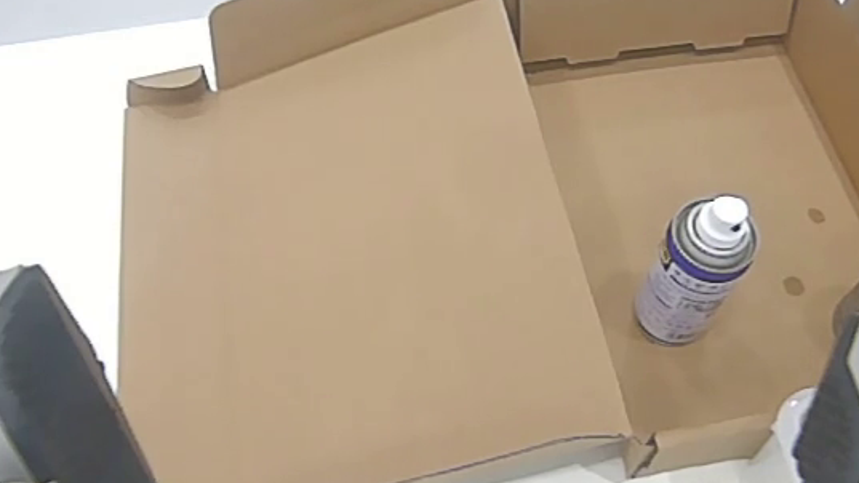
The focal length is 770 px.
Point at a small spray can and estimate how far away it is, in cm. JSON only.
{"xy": [712, 242], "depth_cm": 36.6}
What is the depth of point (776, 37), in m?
0.56
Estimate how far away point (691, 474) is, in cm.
41.8
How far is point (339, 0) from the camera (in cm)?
49.9
